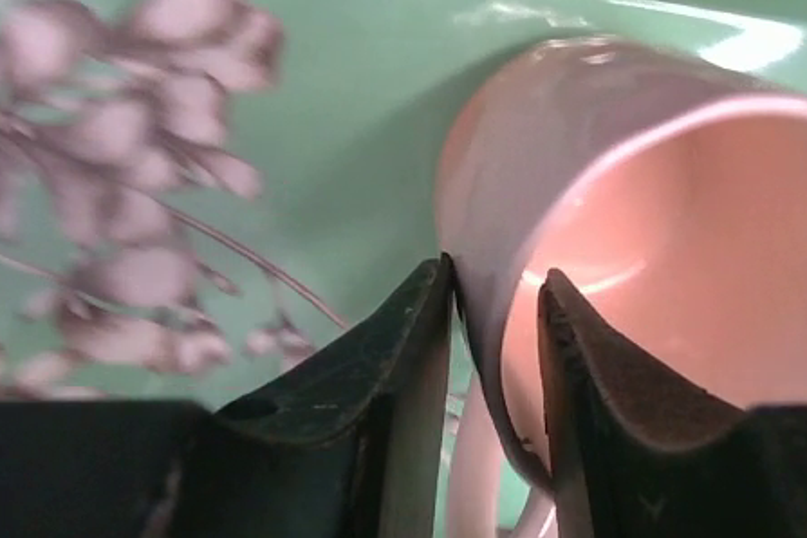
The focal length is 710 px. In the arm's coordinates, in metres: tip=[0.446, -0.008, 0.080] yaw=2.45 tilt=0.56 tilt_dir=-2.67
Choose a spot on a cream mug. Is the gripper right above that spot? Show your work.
Cream mug: pixel (744, 228)
Going straight down, the gripper lands at: (492, 278)
Offset right in the picture ≈ 0.075 m
Offset up in the picture ≈ -0.006 m (measured parallel to the ground, though from here the point appears above the landing spot)
Picture right, in the arm's axes = (cos(yaw), sin(yaw)) = (cos(2.45), sin(2.45)) = (-0.770, 0.638)
Picture up, in the arm's axes = (-sin(yaw), cos(yaw)) = (-0.638, -0.770)
Move = offset right × picture right + offset up × picture up = 0.075 × (-0.770, 0.638) + (-0.006) × (-0.638, -0.770) = (-0.054, 0.052) m
New position = tip + move = (0.446, -0.008) + (-0.054, 0.052) = (0.392, 0.044) m
Distance to move = √((-0.054)² + 0.052²) = 0.075 m
Lined up (within 0.02 m)? 0.075 ≥ 0.02, so no
